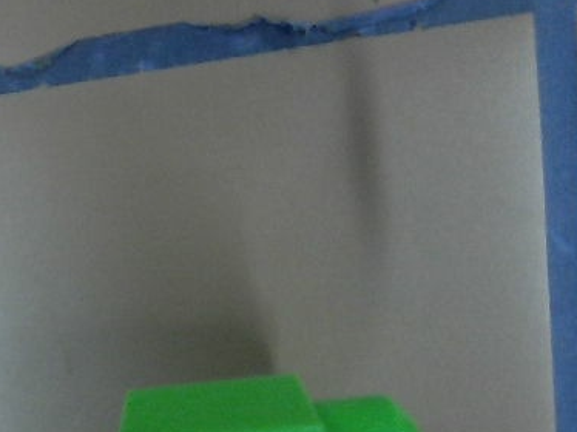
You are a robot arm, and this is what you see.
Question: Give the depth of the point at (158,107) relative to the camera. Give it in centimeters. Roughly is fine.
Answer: 18

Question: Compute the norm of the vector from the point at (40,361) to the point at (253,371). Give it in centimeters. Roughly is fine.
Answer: 6

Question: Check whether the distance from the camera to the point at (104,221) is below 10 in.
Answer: yep

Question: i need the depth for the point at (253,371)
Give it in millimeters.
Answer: 190

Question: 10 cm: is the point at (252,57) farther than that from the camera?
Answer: yep

